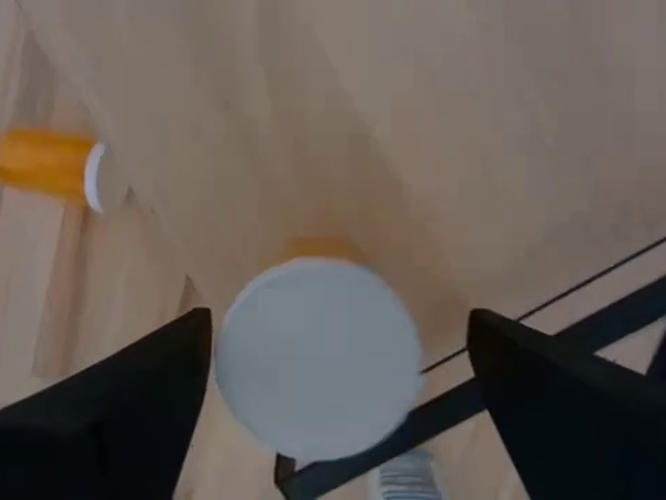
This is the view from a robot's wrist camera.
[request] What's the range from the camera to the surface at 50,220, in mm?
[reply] about 295 millimeters
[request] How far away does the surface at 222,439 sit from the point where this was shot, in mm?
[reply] about 328 millimeters
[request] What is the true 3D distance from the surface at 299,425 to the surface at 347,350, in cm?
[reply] about 2.1 centimeters
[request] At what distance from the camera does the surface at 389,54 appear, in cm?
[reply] about 15.2 centimeters
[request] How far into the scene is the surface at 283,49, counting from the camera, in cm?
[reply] about 15.0 centimeters
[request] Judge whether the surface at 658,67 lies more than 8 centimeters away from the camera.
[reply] yes
